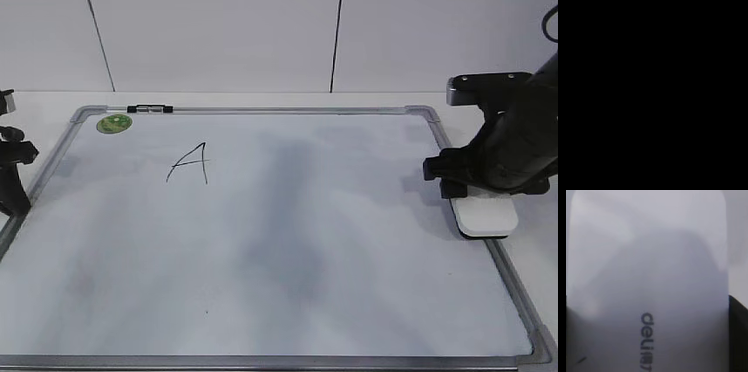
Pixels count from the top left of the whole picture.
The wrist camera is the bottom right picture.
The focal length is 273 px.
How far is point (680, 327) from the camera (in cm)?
10.1
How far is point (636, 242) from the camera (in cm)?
10.3
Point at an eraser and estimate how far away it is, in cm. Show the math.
Location: (647, 242)
Endpoints: (567, 285), (727, 285)
Span in the image = 727 − 567 = 160 px
Actual span ≈ 6.1 cm
Distance from the camera = focal length × actual span / span in the image = 273 × 6.1 / 160 = 10.4 cm
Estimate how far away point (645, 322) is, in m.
0.10
